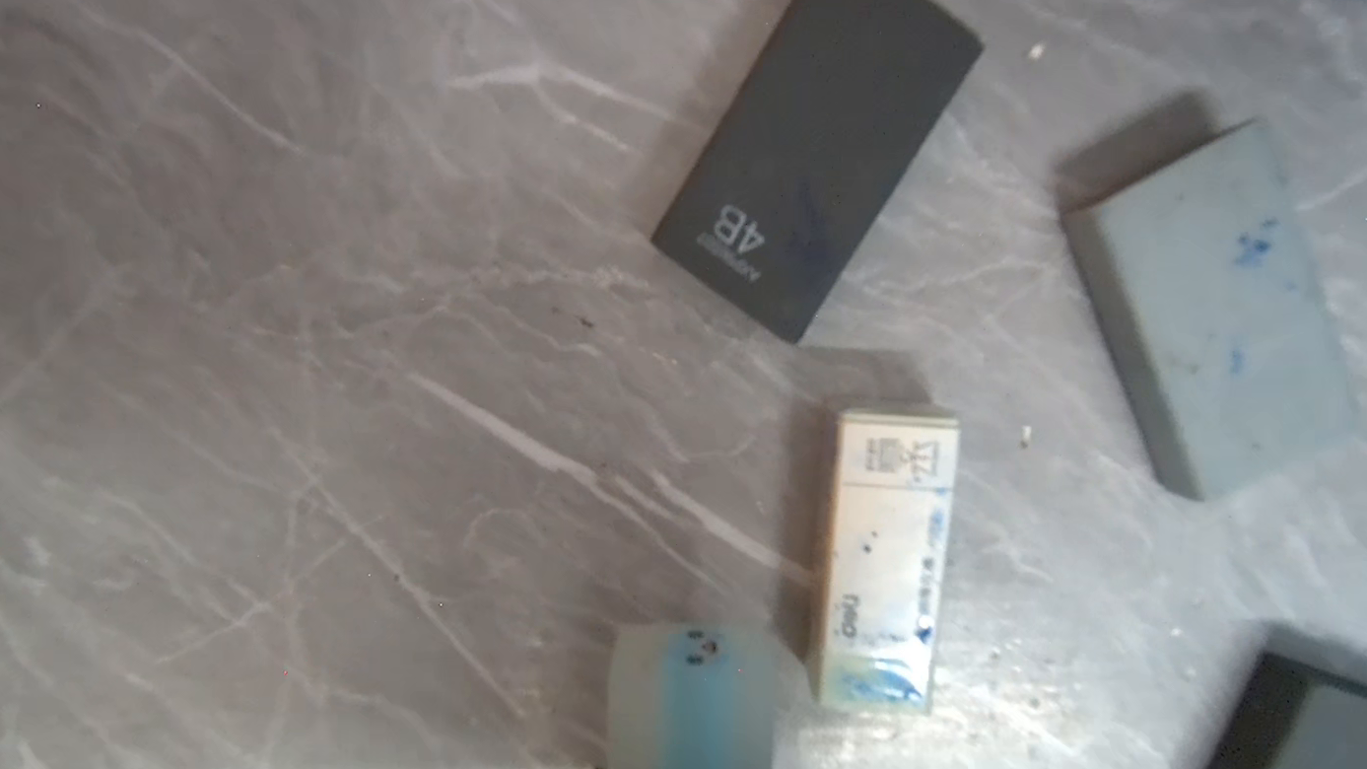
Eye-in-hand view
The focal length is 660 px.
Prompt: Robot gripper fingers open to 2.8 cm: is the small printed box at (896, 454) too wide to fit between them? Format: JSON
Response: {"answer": false}

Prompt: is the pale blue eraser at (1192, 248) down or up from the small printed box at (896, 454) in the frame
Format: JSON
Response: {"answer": "up"}

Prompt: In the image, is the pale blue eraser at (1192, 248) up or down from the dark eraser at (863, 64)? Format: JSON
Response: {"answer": "down"}

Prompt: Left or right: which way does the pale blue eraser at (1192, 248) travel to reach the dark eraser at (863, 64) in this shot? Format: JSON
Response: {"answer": "left"}

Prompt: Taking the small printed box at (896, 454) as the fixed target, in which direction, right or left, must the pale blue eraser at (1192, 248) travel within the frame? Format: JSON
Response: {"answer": "left"}

